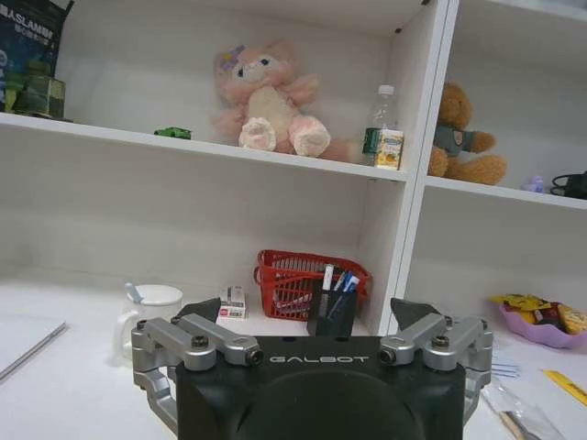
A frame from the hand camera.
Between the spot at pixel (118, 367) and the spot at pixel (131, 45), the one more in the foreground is the spot at pixel (118, 367).
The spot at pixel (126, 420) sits 41.5 cm from the camera.
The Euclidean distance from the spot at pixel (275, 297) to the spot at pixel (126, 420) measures 38.4 cm.
